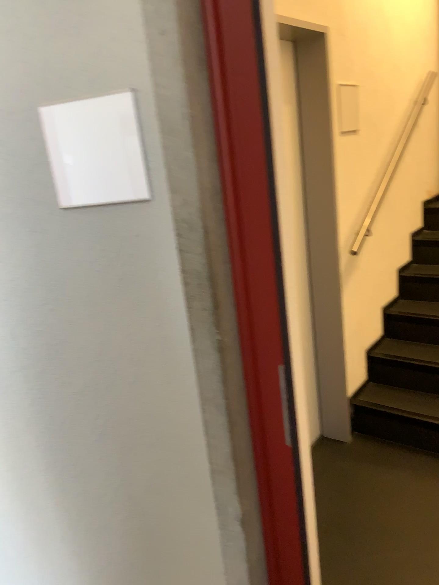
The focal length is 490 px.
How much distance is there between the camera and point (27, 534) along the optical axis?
1.40m

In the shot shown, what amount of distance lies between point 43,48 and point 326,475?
7.01ft

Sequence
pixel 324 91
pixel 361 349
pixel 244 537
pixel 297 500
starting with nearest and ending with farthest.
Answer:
pixel 244 537
pixel 297 500
pixel 324 91
pixel 361 349

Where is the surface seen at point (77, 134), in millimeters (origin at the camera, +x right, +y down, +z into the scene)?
(-290, -312, 1005)

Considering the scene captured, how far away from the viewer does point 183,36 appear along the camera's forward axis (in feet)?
2.87

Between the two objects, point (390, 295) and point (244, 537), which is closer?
point (244, 537)

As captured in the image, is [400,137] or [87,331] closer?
[87,331]

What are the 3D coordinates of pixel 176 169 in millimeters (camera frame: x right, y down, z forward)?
(-82, -226, 941)

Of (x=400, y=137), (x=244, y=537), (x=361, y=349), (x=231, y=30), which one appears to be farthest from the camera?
(x=400, y=137)

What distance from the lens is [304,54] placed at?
215 cm

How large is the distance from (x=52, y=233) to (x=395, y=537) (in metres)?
1.78

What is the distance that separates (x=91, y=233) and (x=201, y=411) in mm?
462

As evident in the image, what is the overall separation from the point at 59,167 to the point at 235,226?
39cm

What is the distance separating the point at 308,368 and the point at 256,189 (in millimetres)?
1677

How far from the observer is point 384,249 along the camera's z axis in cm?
299

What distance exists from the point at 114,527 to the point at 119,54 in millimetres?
1156

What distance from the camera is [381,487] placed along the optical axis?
7.34 feet

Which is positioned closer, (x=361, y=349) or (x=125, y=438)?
(x=125, y=438)

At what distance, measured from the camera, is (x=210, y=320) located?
1020 millimetres

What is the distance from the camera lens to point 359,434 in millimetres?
2643

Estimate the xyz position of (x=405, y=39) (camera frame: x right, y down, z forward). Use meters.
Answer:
(1.15, -1.53, 3.01)

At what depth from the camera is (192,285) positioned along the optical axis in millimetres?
999

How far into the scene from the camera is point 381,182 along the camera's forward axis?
2971 millimetres
